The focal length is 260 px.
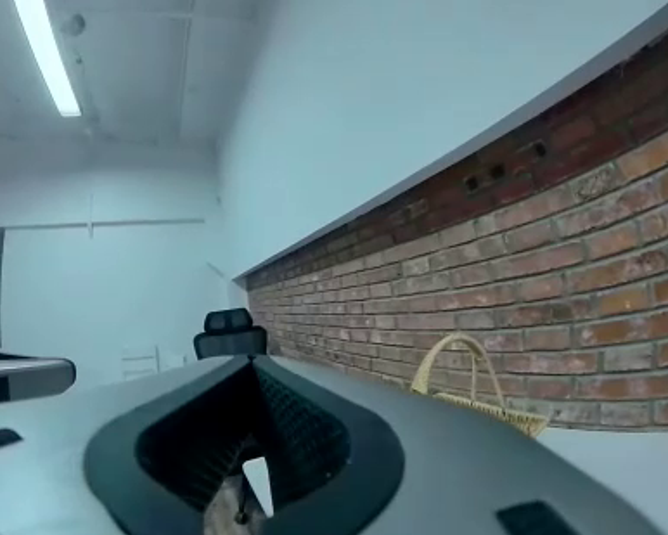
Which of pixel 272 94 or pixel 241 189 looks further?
pixel 241 189

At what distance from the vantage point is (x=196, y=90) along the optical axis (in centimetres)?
185.6

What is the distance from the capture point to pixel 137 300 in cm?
206.5

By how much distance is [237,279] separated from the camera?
2.449 m

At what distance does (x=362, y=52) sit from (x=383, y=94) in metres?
0.190

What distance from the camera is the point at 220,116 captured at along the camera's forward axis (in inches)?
91.37

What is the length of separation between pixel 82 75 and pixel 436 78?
2677 mm

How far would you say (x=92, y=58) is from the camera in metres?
1.086

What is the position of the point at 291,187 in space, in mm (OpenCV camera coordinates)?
(-197, -386, 1232)

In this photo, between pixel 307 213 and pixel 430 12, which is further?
pixel 307 213

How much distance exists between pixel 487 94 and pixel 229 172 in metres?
2.281

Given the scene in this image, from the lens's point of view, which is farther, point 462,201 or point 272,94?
point 272,94

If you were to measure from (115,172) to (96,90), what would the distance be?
3.021ft

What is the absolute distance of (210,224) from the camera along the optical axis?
257.1cm

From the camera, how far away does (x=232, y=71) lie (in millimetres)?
1784

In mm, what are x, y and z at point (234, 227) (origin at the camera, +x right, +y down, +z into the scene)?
(-889, -350, 2230)

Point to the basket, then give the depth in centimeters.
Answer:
[480, 390], 71.8 centimeters

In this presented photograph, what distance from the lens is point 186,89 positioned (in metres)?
1.792
